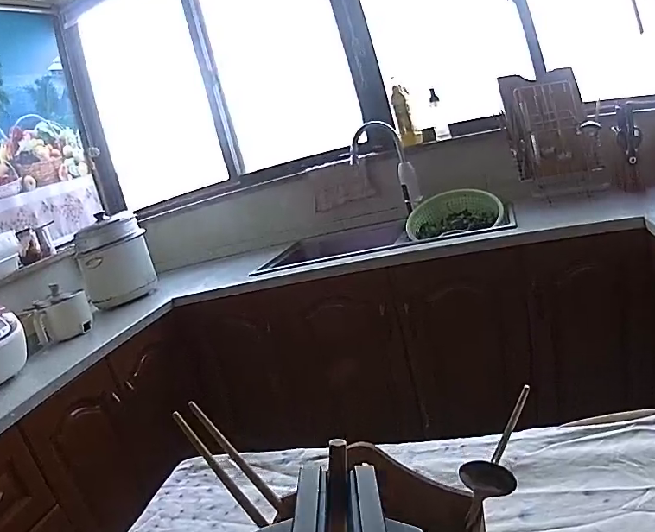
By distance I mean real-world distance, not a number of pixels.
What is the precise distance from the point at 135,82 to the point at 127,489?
6.101 feet

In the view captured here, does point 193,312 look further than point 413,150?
No

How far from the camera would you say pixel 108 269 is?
5.699 feet

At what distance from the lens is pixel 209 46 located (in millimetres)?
2201

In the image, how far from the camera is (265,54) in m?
2.15

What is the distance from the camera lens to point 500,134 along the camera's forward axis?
5.746ft

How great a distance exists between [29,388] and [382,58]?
1.71 metres

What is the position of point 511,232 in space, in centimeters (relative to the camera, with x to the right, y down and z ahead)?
(47.2, -9.5, 132.3)

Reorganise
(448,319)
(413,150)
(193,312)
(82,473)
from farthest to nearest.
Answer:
1. (413,150)
2. (193,312)
3. (448,319)
4. (82,473)

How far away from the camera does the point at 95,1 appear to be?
221.4 cm

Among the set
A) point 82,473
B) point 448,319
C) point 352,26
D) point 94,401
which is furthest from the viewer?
point 352,26

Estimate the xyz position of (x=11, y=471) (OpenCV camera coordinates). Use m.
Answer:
(-0.713, 0.435, 0.973)

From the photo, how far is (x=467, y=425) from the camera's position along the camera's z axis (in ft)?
4.92

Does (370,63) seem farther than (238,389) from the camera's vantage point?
Yes

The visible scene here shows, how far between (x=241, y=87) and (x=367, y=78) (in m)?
0.56

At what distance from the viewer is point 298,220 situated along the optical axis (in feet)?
6.80

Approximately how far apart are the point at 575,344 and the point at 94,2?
8.296ft

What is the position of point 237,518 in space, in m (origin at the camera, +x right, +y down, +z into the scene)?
(-0.104, 0.284, 0.550)

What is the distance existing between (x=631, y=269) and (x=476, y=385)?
21.66 inches

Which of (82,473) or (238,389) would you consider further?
(238,389)

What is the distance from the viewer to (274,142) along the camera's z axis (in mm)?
2248

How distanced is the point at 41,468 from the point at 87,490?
16.6cm

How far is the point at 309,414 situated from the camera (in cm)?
164.9
